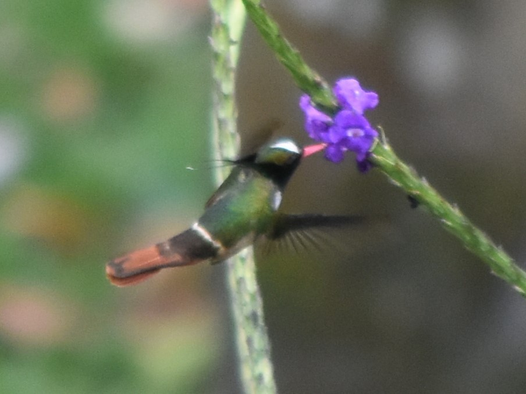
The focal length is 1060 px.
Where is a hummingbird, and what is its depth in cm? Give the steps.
Pixel: (231, 216)
Edge pixels: (114, 284), (324, 146)
Span in the image = sqrt((324 - 114)^2 + (284 - 146)^2) = 251 px
Physical span: about 7.2 cm
Distance from the camera = focal length * physical span / span in the image = 1060 * 7.2 / 251 = 30.4 cm
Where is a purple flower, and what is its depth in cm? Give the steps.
Pixel: (344, 122)
Edge pixels: (337, 82), (360, 170)
Span in the image = sqrt((360 - 337)^2 + (170 - 82)^2) = 91 px
Physical span: about 2.2 cm
Distance from the camera = focal length * physical span / span in the image = 1060 * 2.2 / 91 = 25.6 cm
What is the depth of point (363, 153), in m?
0.261
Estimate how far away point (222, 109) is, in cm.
32.3
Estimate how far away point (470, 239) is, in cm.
27.7
